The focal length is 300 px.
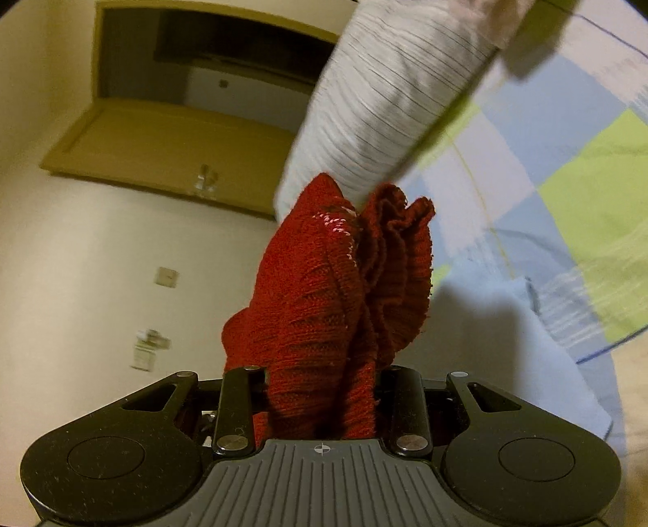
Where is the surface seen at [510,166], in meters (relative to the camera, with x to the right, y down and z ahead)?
(0.205, -0.111, 0.282)

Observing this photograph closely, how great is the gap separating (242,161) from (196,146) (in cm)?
30.9

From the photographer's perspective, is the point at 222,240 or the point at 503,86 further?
the point at 222,240

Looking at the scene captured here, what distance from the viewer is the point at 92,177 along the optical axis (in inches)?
51.00

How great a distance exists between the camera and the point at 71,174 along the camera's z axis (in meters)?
1.232

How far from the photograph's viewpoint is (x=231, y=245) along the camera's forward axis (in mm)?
1559

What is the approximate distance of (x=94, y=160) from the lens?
1.282 m

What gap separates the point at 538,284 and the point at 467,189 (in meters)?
0.162

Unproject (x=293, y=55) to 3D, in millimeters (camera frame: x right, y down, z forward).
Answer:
(-271, -1918, 2337)

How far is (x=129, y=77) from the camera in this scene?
188.9 cm

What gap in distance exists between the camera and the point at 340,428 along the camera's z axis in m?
0.087

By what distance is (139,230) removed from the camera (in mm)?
1326

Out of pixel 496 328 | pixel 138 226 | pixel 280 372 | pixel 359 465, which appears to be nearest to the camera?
pixel 359 465

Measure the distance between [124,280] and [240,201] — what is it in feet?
2.442

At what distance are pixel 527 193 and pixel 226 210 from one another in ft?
5.245

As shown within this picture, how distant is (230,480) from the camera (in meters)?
0.044

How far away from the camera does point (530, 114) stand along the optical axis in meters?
0.254

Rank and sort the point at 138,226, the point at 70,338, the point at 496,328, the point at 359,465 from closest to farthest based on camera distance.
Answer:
1. the point at 359,465
2. the point at 496,328
3. the point at 70,338
4. the point at 138,226

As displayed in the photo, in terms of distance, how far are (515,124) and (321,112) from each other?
38.7cm

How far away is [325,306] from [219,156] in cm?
184.3

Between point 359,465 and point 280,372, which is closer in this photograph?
point 359,465

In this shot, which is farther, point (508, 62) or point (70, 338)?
point (70, 338)

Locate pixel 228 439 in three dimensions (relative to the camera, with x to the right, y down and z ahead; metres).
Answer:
(-0.021, 0.038, 0.057)
